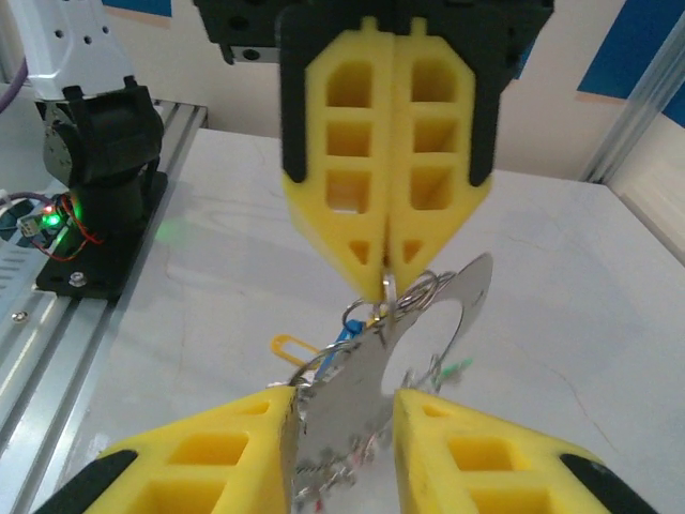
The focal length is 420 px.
Operator: Which would the camera see as farther away: the yellow tag at pixel 286,341 or point 178,60?
Robot: point 178,60
Operator: Tell me which of point 17,178 and point 460,91 sits nearer to the lens.
Robot: point 460,91
Operator: Point 378,32 vs point 182,405, which is nearer the lens?
Robot: point 378,32
Operator: Calculate the distance from point 378,32 to the yellow tag at pixel 286,341. Use centimetres.
Robot: ~30.8 cm
Operator: How far does the camera sit from point 25,163 in centimetres?
Robot: ~49.2 cm
Operator: Based on this photo, what's the distance between point 25,163 and point 460,91 in centimetres?
Robot: ~56.6 cm
Operator: Along the viewing direction, how far away is point 386,170 in centimetres?
Robot: ~9.9 cm
